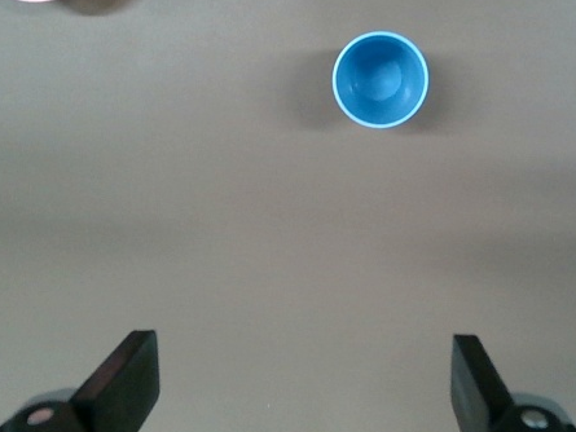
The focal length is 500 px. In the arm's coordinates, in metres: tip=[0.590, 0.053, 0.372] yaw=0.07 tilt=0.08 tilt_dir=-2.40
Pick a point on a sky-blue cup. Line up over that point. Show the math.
Sky-blue cup: at (381, 70)
Where the gripper would land: (351, 161)
Offset right in the image ~ 0.032 m
Offset up in the image ~ 0.095 m
Image right, in the arm's axes = (cos(yaw), sin(yaw)) = (cos(0.07), sin(0.07)) = (0.998, 0.070)
Image up, in the arm's axes = (-sin(yaw), cos(yaw)) = (-0.070, 0.998)
Move = offset right * image right + offset up * image up = 0.032 * (0.998, 0.070) + 0.095 * (-0.070, 0.998) = (0.025, 0.097) m
New position = tip + move = (0.590, 0.053) + (0.025, 0.097) = (0.615, 0.150) m
Length of the move = sqrt(0.025**2 + 0.097**2) = 0.100 m
Lined up before moving (within 0.02 m)? 0.100 >= 0.02, so no
